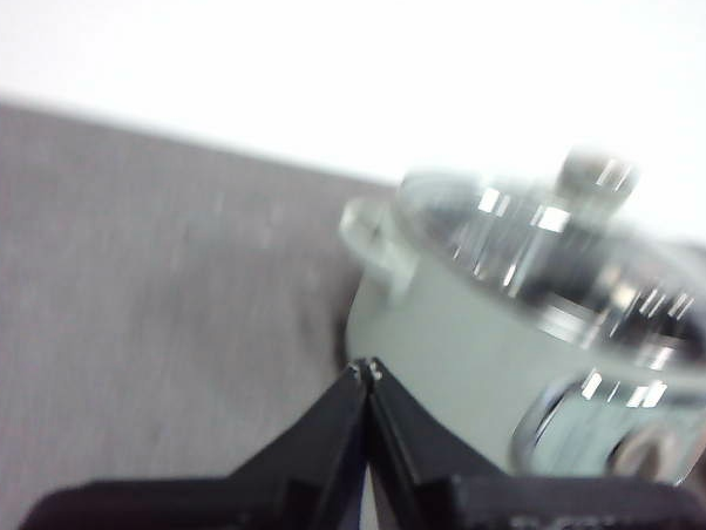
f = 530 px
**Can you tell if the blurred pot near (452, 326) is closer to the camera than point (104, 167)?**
Yes.

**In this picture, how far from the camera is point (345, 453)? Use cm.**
Roughly 9.1 cm.

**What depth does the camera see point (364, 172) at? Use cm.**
Around 85.3 cm.

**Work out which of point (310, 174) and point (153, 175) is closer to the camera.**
Pretty sure it's point (153, 175).

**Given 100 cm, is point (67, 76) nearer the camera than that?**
Yes.

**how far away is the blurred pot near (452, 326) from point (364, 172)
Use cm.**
Around 59.1 cm.

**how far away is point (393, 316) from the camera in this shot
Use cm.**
32.7 cm or so.

